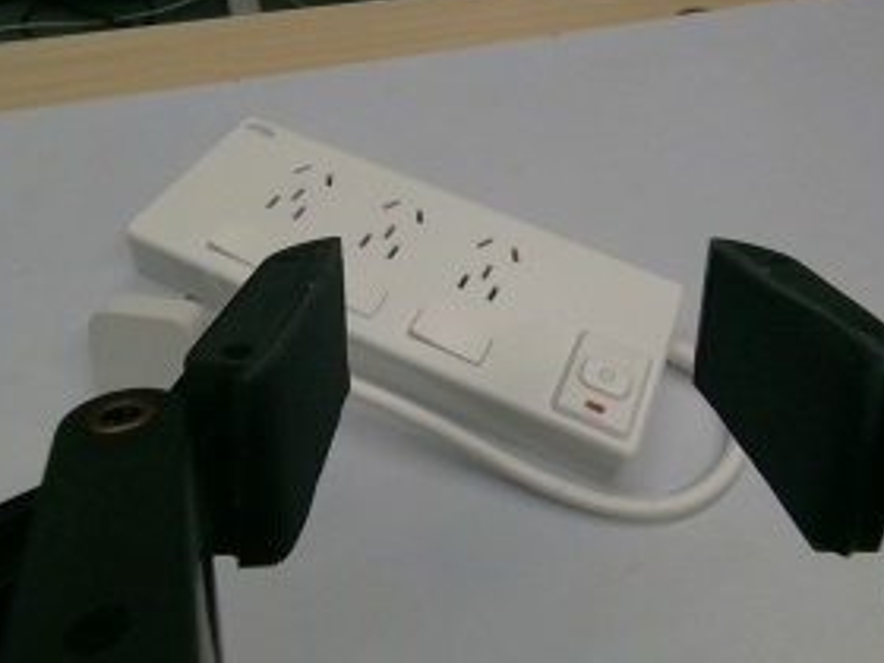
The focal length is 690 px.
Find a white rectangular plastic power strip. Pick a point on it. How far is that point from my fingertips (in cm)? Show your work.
Where the fingertips would meet: pixel (541, 296), depth ≈ 11.2 cm
White rectangular plastic power strip: pixel (509, 326), depth ≈ 25.9 cm
Ahead = object depth − fingertip depth = 25.9 − 11.2 = 14.7 cm
Right of the fingertips ≈ 0.1 cm
Down from the fingertips ≈ 1.4 cm
Total distance = √(ahead² + right² + down²) = √(14.7² + 0.1² + 1.4²) = 14.8 cm
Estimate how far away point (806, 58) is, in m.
0.457
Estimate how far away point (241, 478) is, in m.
0.074
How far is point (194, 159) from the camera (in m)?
0.331
